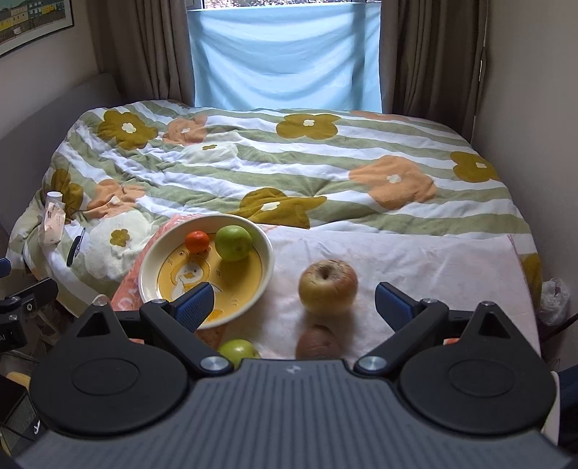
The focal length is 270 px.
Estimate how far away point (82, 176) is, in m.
0.854
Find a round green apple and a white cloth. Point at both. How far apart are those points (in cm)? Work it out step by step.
Round green apple: pixel (233, 241), depth ≈ 37.2 cm
White cloth: pixel (460, 272), depth ≈ 35.9 cm
Gap in the image plane ≈ 35.2 cm
Depth gap = 37.2 - 35.9 = 1.3 cm
Straight-line distance = √(gap in the image plane² + depth gap²) = √(35.2² + 1.3²) = 35.2 cm
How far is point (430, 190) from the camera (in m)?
0.800
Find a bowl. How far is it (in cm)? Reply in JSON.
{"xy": [209, 223], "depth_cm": 43.4}
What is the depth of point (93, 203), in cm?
82.0
